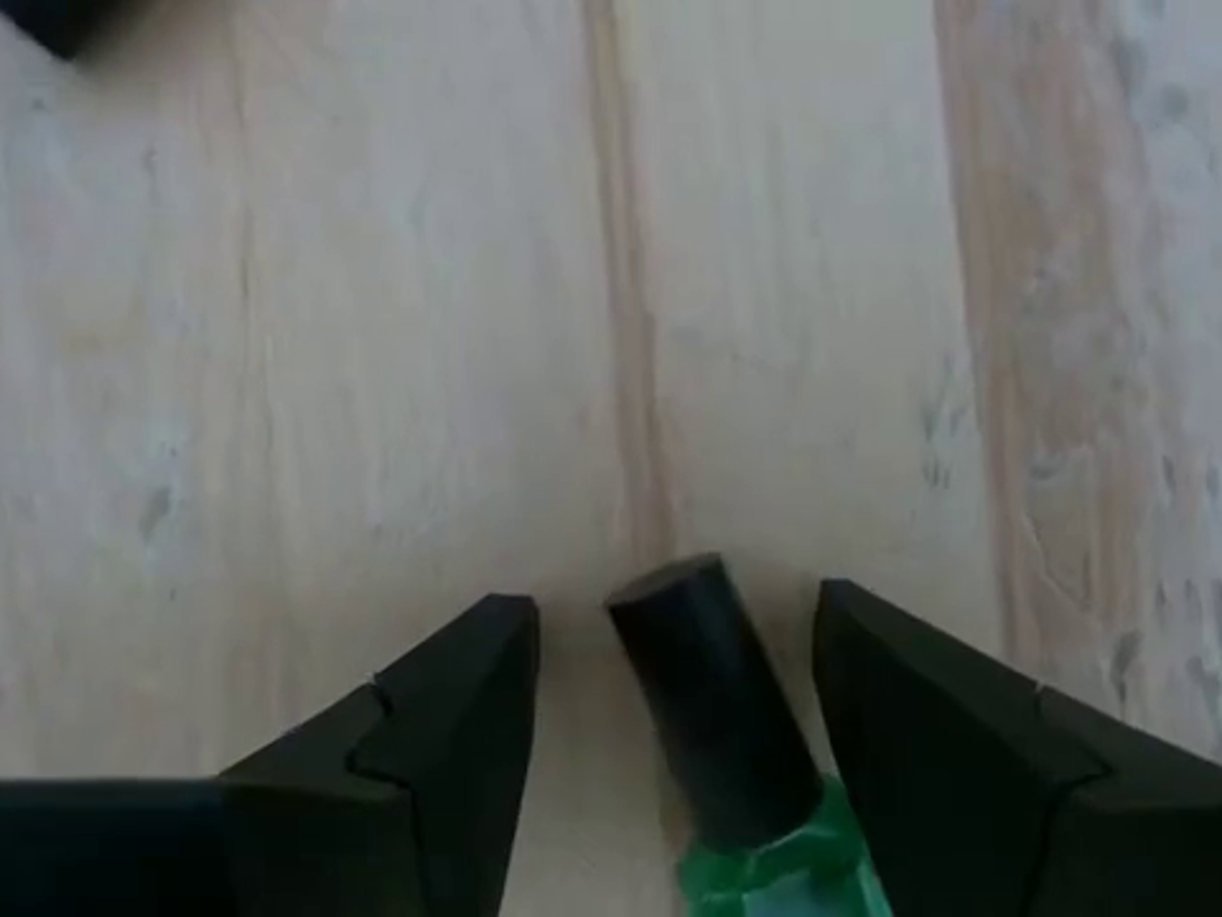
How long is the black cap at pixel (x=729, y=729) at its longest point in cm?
3.3 centimetres
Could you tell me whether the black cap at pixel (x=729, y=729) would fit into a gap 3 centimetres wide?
yep
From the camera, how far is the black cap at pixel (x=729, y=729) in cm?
9.0 centimetres
